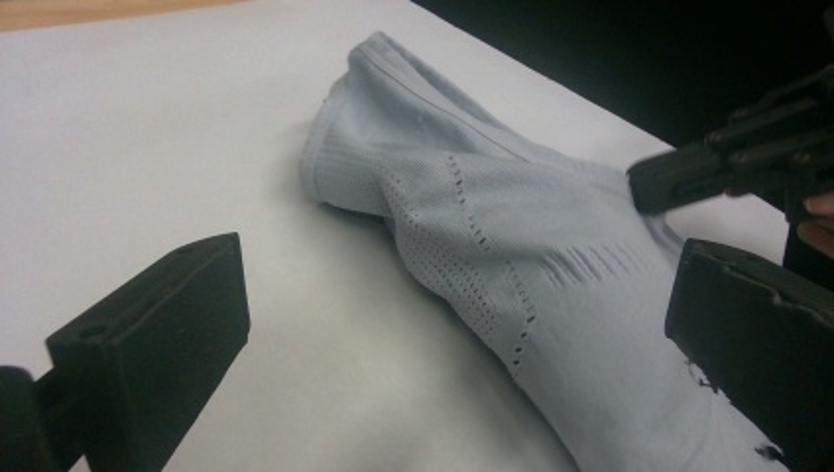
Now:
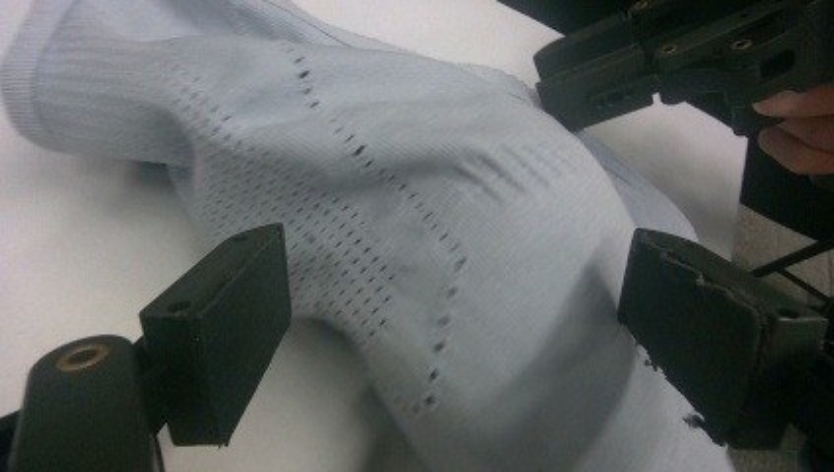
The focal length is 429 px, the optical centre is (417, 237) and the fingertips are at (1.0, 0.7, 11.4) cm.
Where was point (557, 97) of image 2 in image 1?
[647, 186]
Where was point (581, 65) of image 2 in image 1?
[669, 167]
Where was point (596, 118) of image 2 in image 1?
[679, 202]
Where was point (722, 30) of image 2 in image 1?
[785, 147]
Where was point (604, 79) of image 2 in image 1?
[688, 175]
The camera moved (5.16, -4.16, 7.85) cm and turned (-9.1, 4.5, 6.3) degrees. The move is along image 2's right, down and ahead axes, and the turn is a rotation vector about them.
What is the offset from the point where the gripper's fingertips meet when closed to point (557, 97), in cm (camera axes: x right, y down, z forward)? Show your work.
In image 1: (647, 186)
Lens distortion: small
Without the rotation = (647, 186) rotated by (9.1, -4.5, -6.3) degrees = (602, 95)
Disparity in x = 602 − 557 = 45 px
Pixels from centre = 602 − 417 = 185 px
Depth = (focal length × move right − pixels from centre × move ahead) / disparity = (429 × 5.16 − 185 × 7.85) / 45 = (2213.64 − 1452.25) / 45 = 761.39 / 45 = 16.9 cm
Right of the camera = (x − centre x) × depth / focal length = (557 − 417) × 16.9 / 429 = 5.5 cm
Down from the camera = (y − centre y) × depth / focal length = (97 − 237) × 16.9 / 429 = -5.5 cm
From the fingertips = (right, down, depth) − fingertips = (5.5, -5.5, 16.9) − (1.0, 0.7, 11.4) = (4.5, -6.2, 5.5) cm
Between the fingers? no
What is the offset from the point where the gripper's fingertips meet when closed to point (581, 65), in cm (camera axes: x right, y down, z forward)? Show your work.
In image 1: (669, 167)
Lens distortion: too large to triangulate
Depth ≈ 17.7 cm
Right of the camera = (x − centre x) × depth / focal length = (581 − 417) × 17.7 / 429 = 6.8 cm
Down from the camera = (y − centre y) × depth / focal length = (65 − 237) × 17.7 / 429 = -7.1 cm
From the fingertips = (right, down, depth) − fingertips = (6.8, -7.1, 17.7) − (1.0, 0.7, 11.4) = (5.8, -7.8, 6.3) cm
Between the fingers? no
